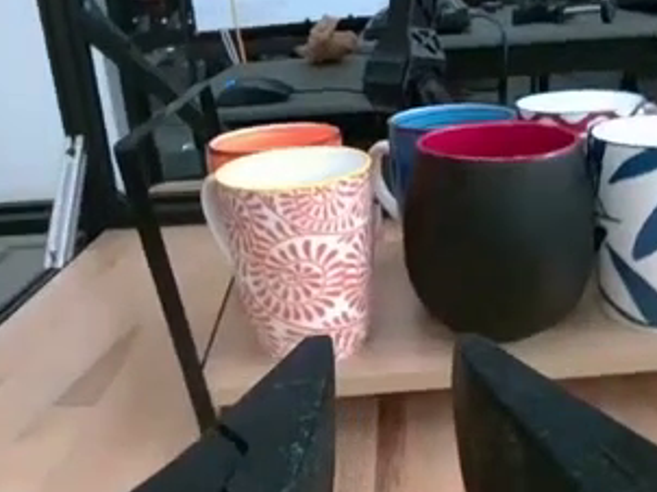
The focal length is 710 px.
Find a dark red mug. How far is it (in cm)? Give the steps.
Location: (501, 227)
Opposite edges: (403, 230), (594, 230)
Size in the image = 594 - 403 = 191 px
True size ≈ 10.0 cm
Depth = focal length × true size / size in the image = 710 × 10.0 / 191 = 37.2 cm
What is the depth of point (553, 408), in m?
0.08
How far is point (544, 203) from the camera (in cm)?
34.7
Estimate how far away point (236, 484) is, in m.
0.06
